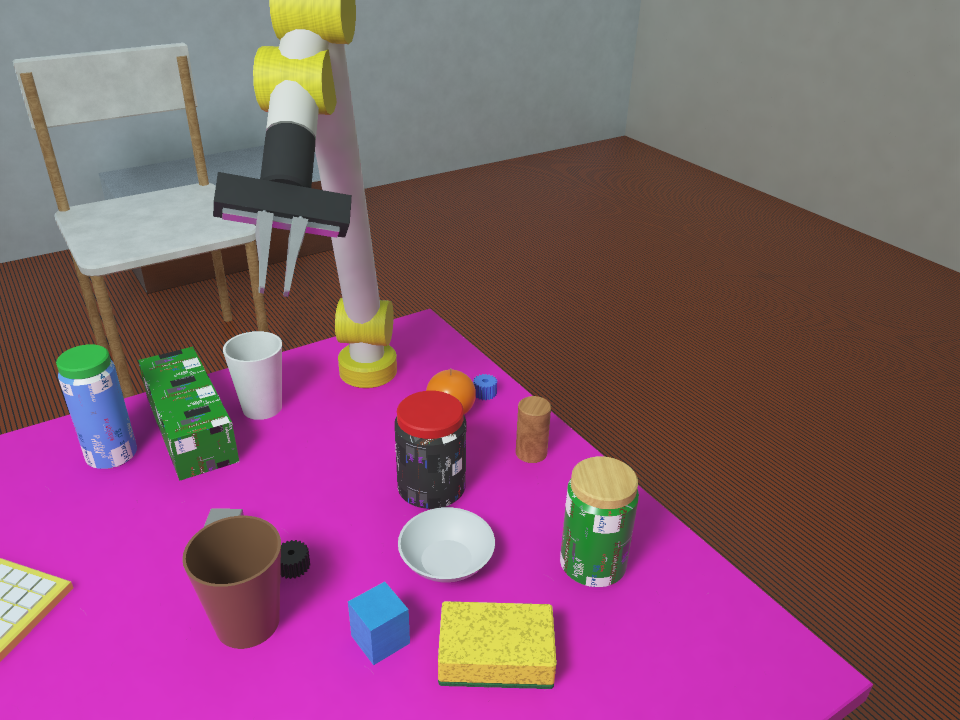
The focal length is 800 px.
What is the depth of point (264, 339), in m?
1.103
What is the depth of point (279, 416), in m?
1.111
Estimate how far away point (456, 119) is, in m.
3.670
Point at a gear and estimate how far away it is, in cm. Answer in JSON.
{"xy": [294, 559], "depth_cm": 86.5}
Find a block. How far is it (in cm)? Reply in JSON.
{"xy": [379, 622], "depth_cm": 76.1}
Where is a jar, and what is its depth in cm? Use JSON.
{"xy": [430, 449], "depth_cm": 90.6}
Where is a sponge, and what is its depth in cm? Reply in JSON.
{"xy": [497, 645], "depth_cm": 75.9}
